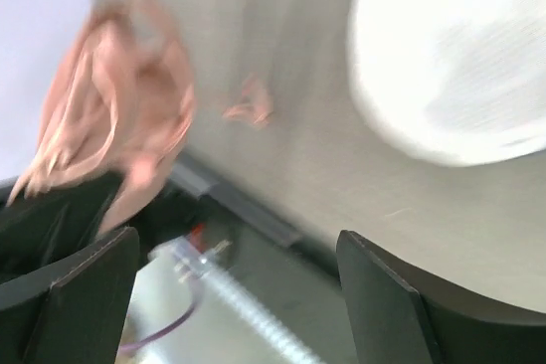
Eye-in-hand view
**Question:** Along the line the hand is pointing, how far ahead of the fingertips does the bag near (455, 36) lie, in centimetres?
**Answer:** 12.9 centimetres

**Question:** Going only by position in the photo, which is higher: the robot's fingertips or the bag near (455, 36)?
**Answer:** the bag near (455, 36)

